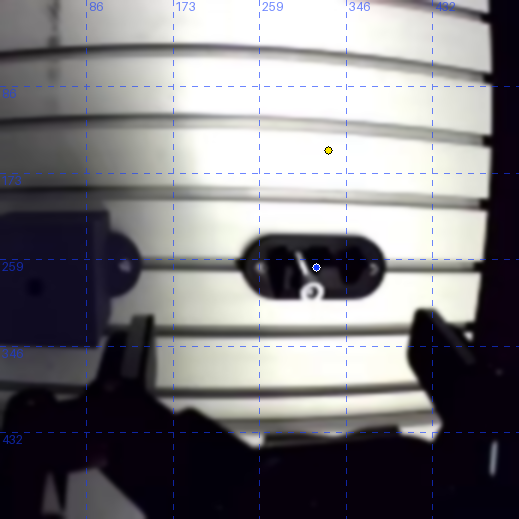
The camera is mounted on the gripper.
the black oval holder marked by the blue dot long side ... 10.7 cm
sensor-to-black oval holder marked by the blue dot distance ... 34.2 cm
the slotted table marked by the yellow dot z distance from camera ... 35.7 cm
